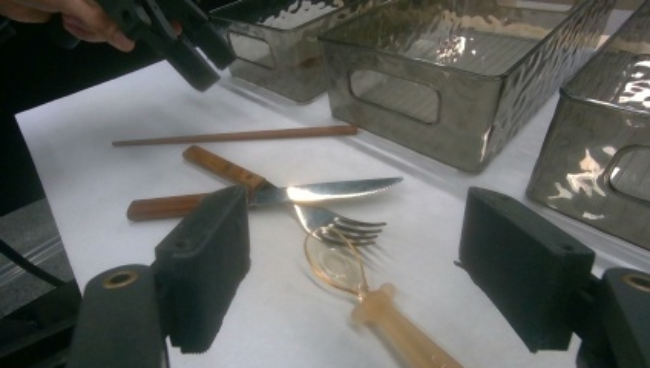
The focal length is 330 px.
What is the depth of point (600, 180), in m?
0.18
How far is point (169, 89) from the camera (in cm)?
42.4
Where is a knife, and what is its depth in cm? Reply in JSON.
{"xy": [166, 207], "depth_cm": 24.5}
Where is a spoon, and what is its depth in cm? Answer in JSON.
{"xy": [334, 261], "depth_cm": 20.4}
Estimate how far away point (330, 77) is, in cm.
28.9
